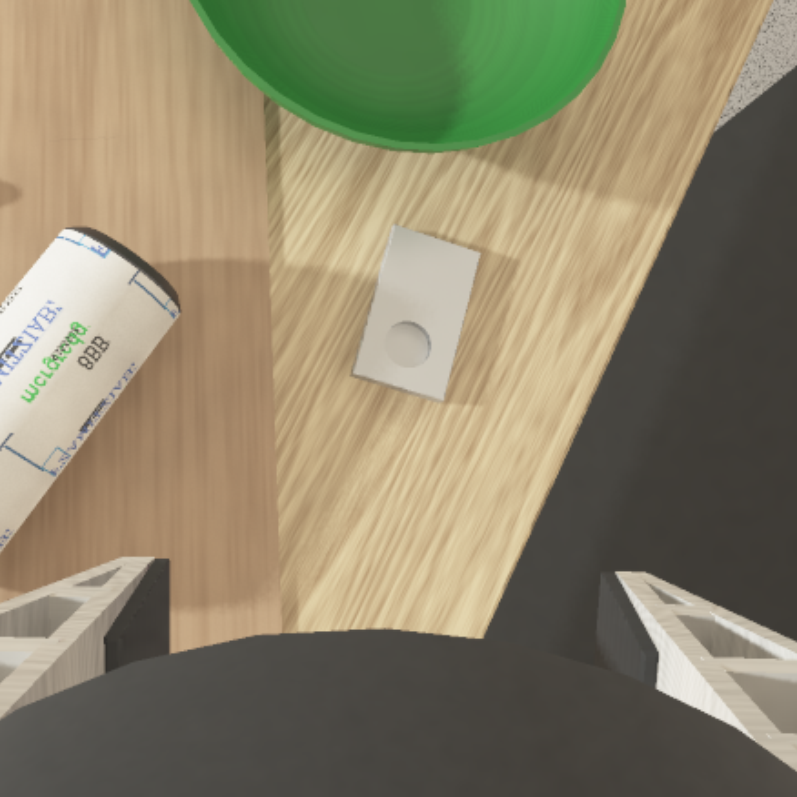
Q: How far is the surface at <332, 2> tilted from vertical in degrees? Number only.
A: 90
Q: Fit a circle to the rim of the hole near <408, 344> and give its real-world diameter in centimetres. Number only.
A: 2.1
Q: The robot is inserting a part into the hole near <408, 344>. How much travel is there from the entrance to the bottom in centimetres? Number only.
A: 0.5
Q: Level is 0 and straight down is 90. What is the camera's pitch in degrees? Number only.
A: 75
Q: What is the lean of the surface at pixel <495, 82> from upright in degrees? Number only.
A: 57
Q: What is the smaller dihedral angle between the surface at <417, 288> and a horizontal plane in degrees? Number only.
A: 0
